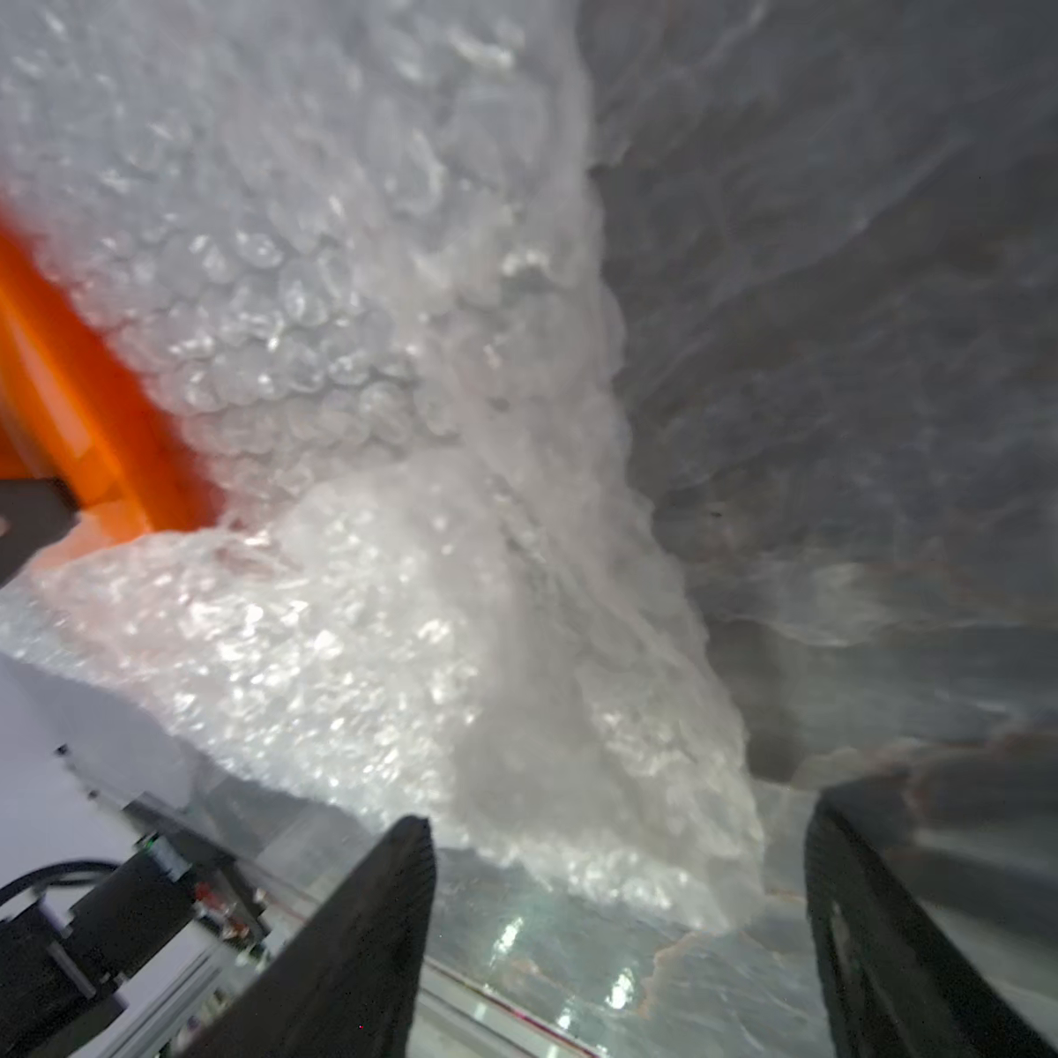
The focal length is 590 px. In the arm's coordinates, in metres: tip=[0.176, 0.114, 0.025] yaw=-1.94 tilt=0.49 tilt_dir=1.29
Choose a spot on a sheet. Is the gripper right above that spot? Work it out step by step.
Sheet: at (498, 640)
Going straight down, the gripper lands at: (650, 784)
Error right in the picture ~ -0.030 m
Error up in the picture ~ 0.020 m
Picture right, in the arm's axes = (cos(yaw), sin(yaw)) = (cos(-1.94), sin(-1.94)) = (-0.361, -0.933)
Picture up, in the arm's axes = (-sin(yaw), cos(yaw)) = (0.933, -0.361)
Move = error right * picture right + error up * picture up = -0.030 * (-0.361, -0.933) + 0.020 * (0.933, -0.361) = (0.029, 0.021) m
New position = tip + move = (0.176, 0.114) + (0.029, 0.021) = (0.205, 0.135) m
Distance to move = sqrt(0.029**2 + 0.021**2) = 0.036 m
Lined up (within 0.02 m)? 0.036 >= 0.02, so no
